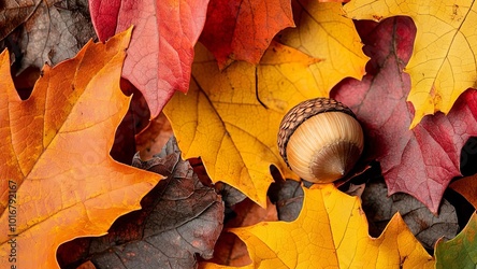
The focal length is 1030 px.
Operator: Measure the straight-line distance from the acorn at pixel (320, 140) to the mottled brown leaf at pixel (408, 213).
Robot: about 1.2 in
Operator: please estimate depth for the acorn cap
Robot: about 10.2 in
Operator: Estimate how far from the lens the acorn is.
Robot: about 10.1 in
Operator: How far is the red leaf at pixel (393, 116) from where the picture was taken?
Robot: about 10.4 in
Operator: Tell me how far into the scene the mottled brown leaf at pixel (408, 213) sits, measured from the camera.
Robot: about 10.5 in
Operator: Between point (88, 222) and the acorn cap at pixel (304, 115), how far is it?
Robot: about 2.3 in
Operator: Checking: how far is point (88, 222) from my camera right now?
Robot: about 9.6 in
